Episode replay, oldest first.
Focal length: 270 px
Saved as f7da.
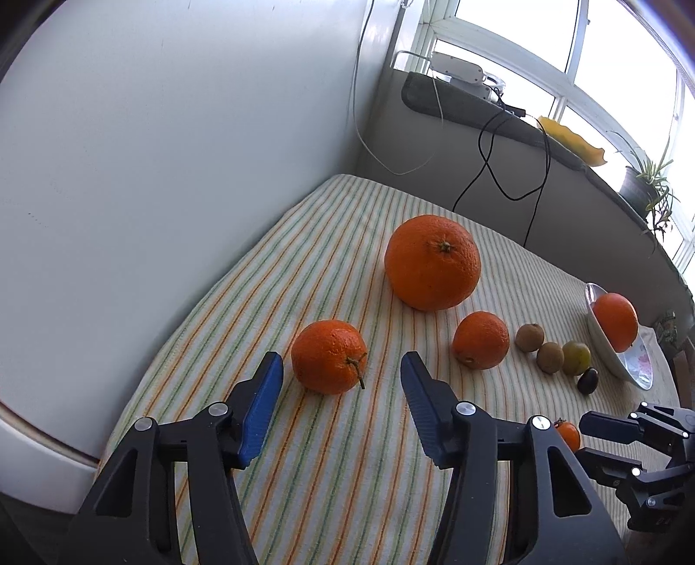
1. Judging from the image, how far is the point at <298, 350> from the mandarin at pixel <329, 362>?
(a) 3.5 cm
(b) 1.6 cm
(b)
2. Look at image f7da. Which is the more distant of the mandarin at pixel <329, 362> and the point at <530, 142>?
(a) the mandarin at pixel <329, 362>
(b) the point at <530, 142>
(b)
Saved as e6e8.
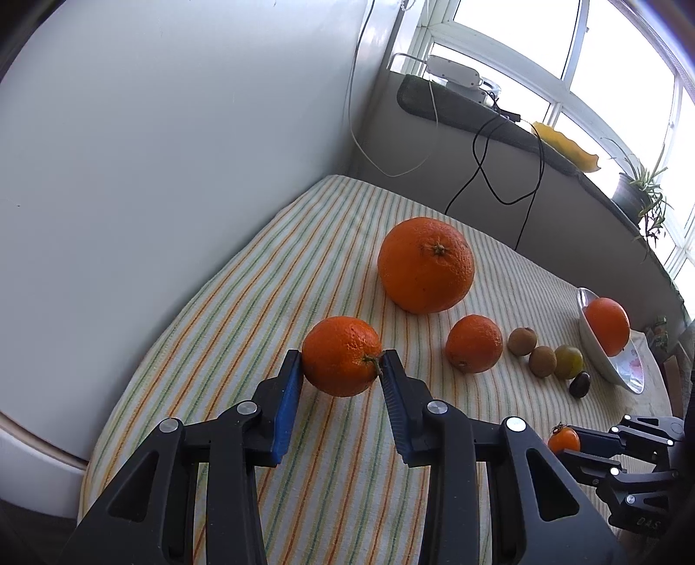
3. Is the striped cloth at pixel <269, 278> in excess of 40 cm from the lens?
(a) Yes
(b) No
(b)
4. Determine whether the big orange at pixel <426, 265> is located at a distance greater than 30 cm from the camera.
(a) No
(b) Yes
(a)
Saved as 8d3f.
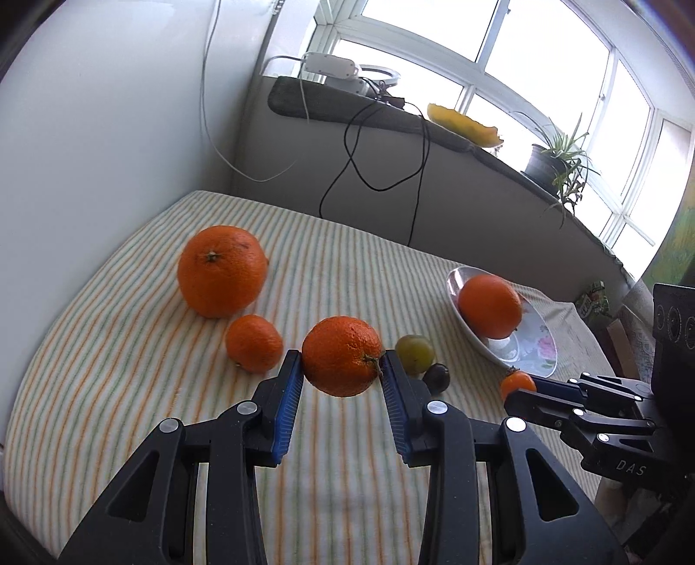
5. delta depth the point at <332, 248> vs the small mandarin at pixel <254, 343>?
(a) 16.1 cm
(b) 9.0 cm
(a)
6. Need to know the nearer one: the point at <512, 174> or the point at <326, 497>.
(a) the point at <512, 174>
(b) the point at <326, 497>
(b)
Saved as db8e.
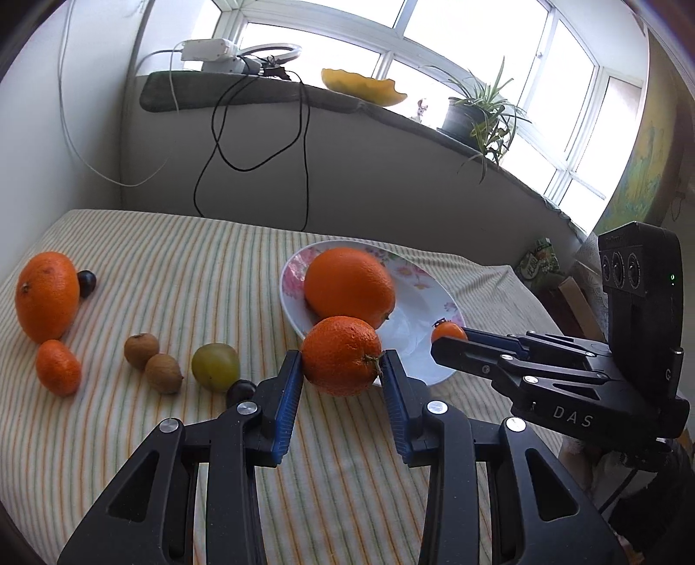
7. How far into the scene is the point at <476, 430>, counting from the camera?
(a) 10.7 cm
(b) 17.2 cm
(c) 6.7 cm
(c)
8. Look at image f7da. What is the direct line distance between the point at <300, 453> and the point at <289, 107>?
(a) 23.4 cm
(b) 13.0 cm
(a)
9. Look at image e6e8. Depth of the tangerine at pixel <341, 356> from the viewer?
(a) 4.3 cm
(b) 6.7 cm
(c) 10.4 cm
(c)
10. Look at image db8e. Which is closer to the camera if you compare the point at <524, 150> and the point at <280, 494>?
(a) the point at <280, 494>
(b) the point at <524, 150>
(a)
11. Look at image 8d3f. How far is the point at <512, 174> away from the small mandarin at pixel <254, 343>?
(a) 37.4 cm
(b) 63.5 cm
(b)
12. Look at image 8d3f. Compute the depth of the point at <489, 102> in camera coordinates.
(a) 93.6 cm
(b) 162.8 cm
(a)
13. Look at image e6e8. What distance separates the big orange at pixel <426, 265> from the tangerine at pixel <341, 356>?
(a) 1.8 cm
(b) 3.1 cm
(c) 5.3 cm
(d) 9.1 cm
(d)
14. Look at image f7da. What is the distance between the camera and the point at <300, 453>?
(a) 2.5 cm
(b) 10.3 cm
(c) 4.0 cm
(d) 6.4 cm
(b)
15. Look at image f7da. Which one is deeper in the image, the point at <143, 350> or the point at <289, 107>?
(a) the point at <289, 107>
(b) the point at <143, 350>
(a)
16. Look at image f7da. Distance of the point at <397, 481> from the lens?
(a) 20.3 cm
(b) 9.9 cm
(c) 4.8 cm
(b)
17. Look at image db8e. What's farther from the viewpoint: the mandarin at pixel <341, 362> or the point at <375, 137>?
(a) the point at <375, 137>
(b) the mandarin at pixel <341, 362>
(a)
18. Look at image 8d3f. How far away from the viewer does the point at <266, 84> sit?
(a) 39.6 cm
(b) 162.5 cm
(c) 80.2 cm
(a)
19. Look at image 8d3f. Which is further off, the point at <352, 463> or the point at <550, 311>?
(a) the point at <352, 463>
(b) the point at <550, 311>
(b)
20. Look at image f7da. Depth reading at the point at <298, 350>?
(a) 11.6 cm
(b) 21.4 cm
(a)
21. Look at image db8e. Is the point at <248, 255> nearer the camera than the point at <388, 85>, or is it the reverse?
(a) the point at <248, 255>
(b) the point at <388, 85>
(a)
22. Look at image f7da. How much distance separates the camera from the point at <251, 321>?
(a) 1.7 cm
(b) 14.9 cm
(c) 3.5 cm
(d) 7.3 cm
(b)
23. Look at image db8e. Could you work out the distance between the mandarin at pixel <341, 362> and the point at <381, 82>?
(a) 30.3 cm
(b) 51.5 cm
(b)
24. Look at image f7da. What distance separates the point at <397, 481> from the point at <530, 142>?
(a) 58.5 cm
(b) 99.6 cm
(a)
